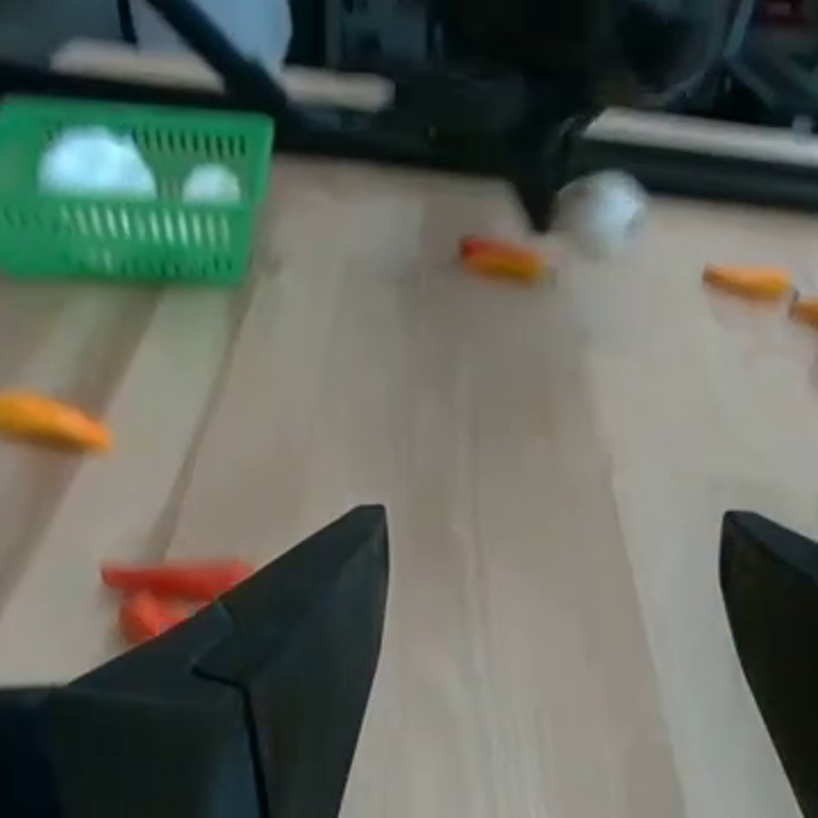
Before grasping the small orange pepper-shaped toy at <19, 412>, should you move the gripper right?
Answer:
no
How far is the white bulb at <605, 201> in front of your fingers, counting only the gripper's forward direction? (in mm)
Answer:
317 mm
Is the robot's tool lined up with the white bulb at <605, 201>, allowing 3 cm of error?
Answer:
no
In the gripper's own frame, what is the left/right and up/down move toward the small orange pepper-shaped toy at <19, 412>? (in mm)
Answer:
left: 212 mm, down: 54 mm
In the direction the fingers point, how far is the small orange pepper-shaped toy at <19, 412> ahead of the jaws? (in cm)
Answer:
19.4 cm
